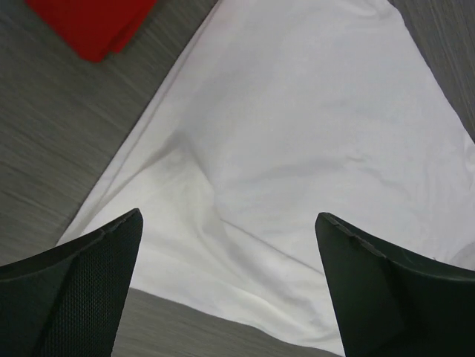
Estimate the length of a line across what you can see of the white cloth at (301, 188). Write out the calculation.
Real span ≈ 35.9 cm
Edges: (218, 315), (406, 29)
Span in pixels = √((406 − 218)² + (315 − 29)²) = 342 px
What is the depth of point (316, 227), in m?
0.149
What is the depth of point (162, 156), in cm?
23.7
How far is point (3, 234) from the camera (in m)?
0.212
